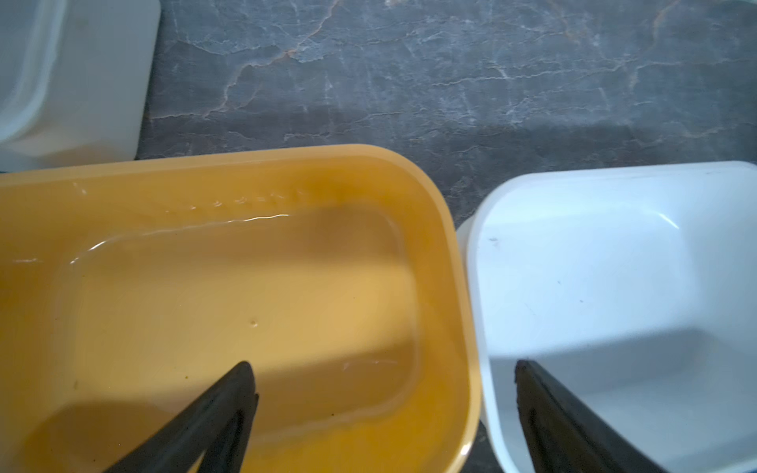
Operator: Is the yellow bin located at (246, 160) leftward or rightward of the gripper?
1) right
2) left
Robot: 2
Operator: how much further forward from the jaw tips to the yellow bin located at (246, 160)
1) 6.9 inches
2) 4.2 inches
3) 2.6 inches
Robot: 3
